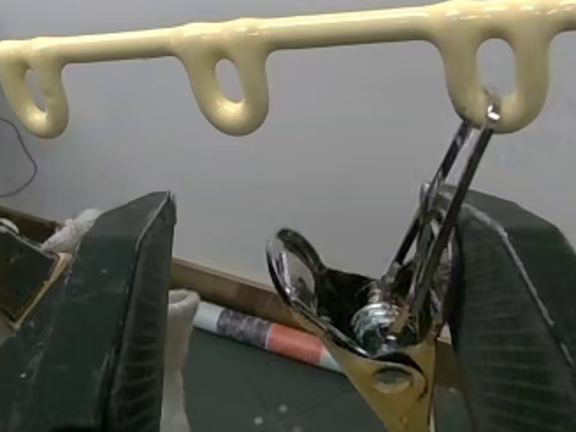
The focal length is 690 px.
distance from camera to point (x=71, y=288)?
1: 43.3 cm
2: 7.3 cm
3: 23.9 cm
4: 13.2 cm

2: 7.3 cm

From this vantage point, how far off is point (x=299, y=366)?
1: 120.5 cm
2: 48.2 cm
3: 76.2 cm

1: 120.5 cm

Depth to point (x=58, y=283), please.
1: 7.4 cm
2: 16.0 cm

1: 7.4 cm

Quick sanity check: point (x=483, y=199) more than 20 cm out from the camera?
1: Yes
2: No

2: No

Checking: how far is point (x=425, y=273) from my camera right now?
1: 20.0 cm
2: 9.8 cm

2: 9.8 cm

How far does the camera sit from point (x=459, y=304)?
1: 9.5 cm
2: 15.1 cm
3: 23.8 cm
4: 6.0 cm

1: 9.5 cm

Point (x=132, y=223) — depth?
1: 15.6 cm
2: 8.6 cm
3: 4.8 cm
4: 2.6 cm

2: 8.6 cm

